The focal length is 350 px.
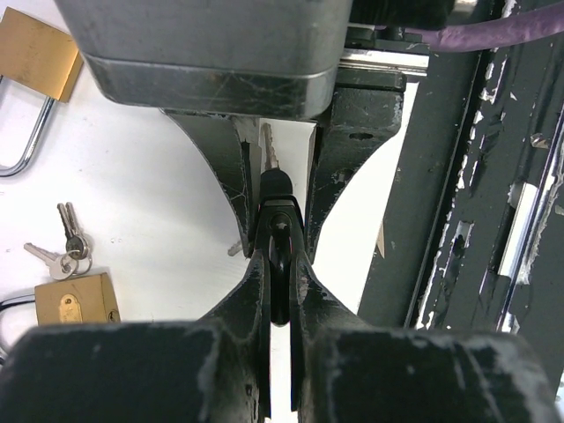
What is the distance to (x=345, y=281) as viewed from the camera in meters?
0.256

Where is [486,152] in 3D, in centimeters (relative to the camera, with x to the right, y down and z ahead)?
(14.4, -4.3, 24.8)

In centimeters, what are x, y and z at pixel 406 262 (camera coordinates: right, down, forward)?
(9.4, 4.0, 26.9)

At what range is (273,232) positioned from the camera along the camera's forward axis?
0.516 feet

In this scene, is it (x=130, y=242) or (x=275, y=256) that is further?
(x=130, y=242)

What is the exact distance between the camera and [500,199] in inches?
9.81

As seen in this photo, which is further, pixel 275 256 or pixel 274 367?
pixel 275 256

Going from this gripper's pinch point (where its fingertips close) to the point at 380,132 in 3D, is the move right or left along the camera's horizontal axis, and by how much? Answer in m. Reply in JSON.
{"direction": "right", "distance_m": 0.031}

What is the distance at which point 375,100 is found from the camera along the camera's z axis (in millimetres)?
100

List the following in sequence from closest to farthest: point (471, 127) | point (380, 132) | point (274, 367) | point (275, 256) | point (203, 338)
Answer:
point (203, 338)
point (274, 367)
point (380, 132)
point (275, 256)
point (471, 127)

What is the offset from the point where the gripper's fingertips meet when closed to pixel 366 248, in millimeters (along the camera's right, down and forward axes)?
(61, 8, 105)

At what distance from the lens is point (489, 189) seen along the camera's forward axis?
249 millimetres

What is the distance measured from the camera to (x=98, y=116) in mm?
251

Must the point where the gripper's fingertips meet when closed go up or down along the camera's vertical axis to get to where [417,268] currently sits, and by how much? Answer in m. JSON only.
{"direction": "down", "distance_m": 0.026}

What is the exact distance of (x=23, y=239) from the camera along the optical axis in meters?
0.257

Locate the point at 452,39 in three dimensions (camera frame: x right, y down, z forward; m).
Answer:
(0.052, -0.054, 0.106)

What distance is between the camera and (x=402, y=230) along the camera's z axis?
269 mm

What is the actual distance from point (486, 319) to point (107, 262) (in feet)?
0.937

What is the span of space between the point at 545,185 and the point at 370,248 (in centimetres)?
13.3

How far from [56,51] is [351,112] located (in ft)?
0.776

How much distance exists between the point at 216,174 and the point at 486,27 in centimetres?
10.7

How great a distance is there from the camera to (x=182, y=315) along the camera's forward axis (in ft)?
0.848

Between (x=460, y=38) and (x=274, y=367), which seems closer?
(x=274, y=367)

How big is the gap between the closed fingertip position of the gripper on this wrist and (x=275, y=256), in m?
0.020

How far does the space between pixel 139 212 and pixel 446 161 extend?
23.6cm

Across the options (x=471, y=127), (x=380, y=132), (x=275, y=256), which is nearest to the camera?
(x=380, y=132)

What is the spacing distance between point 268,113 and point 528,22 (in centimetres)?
8.7
